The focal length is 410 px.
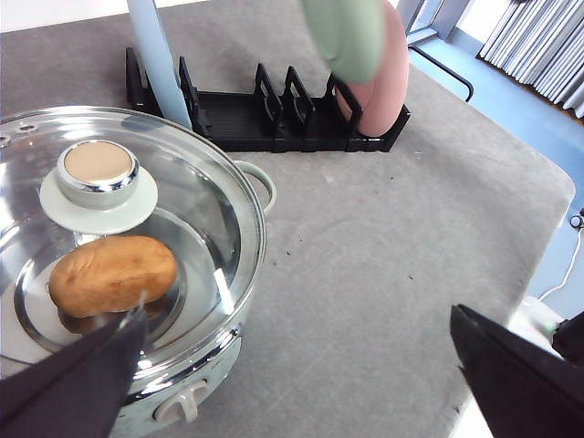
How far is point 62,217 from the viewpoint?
0.859 feet

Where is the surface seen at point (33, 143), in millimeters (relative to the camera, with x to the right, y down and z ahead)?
(-216, -60, 332)

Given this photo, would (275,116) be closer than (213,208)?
No

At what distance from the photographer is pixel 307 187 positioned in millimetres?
602

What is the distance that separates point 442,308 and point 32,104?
0.594 meters

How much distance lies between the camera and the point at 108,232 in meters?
0.268

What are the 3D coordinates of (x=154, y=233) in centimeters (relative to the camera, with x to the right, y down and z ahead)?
(-15.4, 1.5, 42.9)

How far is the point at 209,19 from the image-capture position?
0.837 metres

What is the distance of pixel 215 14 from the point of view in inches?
33.87

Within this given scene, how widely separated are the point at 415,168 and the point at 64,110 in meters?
0.536

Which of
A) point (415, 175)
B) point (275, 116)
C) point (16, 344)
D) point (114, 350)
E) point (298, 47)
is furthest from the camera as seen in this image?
point (298, 47)

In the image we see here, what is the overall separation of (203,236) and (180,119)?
174 millimetres

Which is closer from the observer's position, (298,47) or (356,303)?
(356,303)

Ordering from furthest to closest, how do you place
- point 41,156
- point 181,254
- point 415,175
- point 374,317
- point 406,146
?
point 406,146 > point 415,175 > point 374,317 > point 181,254 > point 41,156

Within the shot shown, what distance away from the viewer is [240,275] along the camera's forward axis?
0.322 m

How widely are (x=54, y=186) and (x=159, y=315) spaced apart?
0.525 feet

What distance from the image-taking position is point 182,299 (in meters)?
0.396

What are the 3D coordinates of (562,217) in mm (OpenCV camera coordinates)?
(468, -1, 754)

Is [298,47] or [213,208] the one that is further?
[298,47]

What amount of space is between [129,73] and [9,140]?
0.269 meters

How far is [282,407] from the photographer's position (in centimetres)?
39.4

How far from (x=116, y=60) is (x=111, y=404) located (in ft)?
2.263

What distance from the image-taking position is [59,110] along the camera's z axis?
352 millimetres
